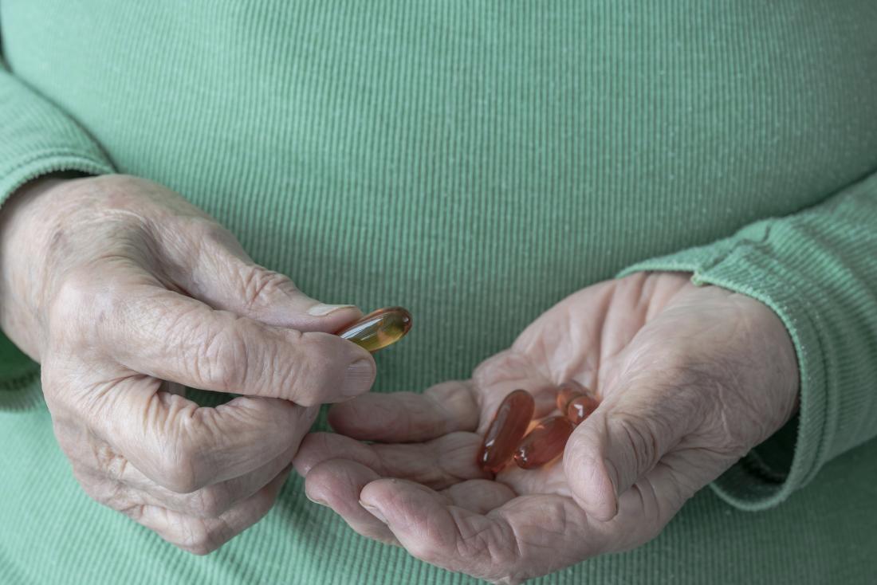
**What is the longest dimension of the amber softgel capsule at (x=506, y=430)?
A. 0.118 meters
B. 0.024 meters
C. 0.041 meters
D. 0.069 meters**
B

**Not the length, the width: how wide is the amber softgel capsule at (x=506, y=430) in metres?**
0.009 meters

